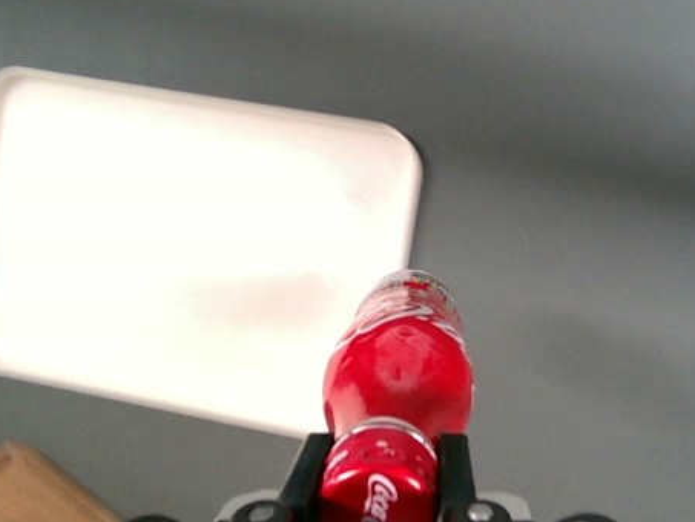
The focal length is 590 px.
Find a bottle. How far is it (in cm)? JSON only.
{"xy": [399, 370], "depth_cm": 16.5}
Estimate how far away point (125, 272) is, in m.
0.50
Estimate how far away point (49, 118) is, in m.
0.49
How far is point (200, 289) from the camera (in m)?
0.50
